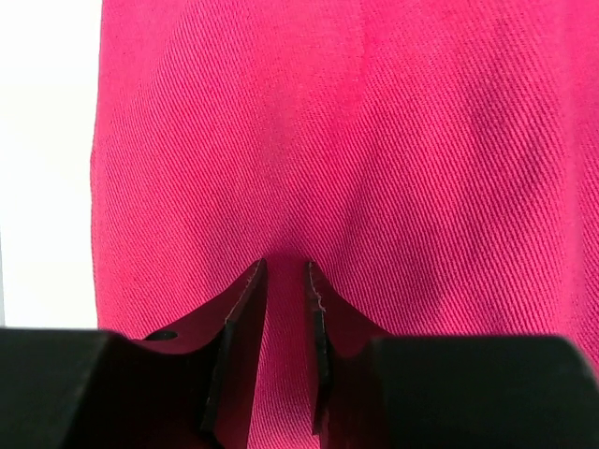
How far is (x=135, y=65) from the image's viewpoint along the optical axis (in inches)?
6.03

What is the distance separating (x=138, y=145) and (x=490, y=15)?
0.138 m

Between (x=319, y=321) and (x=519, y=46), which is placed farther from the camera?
(x=519, y=46)

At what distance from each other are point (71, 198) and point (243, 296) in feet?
0.404

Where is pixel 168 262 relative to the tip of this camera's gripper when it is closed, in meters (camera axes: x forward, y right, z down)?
(0.002, -0.048, -0.003)

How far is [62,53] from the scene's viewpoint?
17.0 centimetres

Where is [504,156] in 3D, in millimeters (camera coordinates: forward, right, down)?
(116, 66, -24)

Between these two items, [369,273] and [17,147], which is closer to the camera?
[369,273]

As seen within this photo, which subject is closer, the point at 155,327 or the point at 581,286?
the point at 581,286

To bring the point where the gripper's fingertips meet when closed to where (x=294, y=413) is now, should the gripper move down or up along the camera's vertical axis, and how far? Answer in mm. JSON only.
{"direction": "down", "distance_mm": 56}

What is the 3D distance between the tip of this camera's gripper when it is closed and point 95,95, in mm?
119

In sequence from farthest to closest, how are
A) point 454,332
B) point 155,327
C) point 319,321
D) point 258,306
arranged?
point 155,327, point 454,332, point 258,306, point 319,321

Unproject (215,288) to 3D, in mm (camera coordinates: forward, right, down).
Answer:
(149, -34, 24)

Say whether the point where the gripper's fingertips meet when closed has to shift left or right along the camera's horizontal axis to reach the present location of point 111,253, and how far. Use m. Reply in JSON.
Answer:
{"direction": "left", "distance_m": 0.076}

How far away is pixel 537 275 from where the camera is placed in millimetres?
118

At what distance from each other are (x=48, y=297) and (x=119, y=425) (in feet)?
0.609

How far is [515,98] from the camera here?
11.6cm

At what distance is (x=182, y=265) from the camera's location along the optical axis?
150 millimetres

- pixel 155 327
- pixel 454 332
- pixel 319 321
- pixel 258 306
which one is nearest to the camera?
pixel 319 321

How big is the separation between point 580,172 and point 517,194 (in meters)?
0.022

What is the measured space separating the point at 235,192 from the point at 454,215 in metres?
0.081

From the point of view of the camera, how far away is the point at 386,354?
0.033m

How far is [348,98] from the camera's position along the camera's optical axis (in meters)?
0.133

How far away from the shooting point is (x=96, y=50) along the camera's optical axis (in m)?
0.166

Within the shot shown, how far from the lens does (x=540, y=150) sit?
115 mm

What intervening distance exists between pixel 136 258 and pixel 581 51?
0.580 ft

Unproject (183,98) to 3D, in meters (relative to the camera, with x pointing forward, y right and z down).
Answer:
(0.146, -0.047, -0.053)
